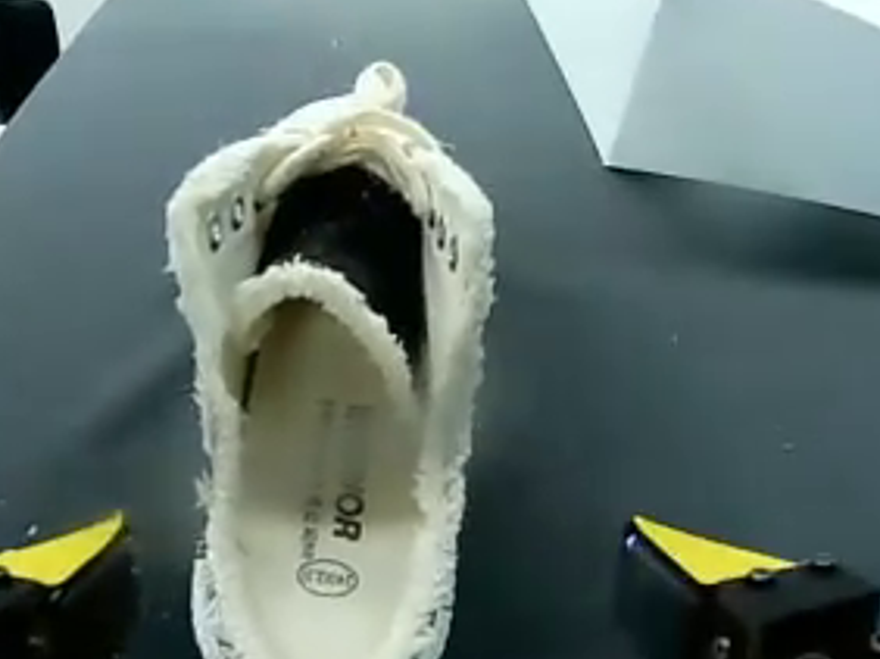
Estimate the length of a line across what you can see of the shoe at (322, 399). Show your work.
True size ≈ 7.2 cm
Opposite edges: (201, 408), (475, 389)
Apparent size = √((475 - 201)² + (408 - 389)²) = 275 px
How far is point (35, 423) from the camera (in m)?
0.224
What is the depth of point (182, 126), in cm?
36.4
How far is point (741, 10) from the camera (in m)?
0.293
